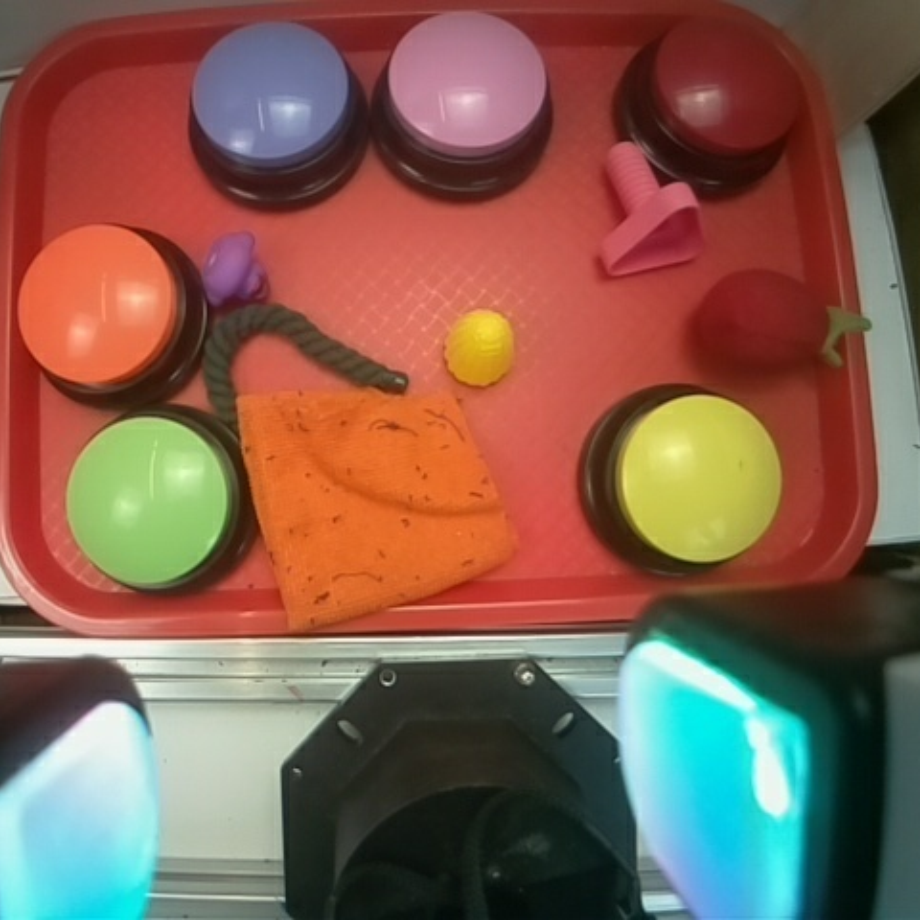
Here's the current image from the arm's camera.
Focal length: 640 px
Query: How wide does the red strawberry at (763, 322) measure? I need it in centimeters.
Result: 4.2
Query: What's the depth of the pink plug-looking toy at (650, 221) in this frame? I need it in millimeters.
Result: 274
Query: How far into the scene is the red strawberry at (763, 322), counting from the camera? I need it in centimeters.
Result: 26.5
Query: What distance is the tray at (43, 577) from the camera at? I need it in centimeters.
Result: 28.5
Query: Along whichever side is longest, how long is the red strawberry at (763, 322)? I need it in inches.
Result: 3.1
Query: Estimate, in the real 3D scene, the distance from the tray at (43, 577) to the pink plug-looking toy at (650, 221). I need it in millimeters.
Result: 318
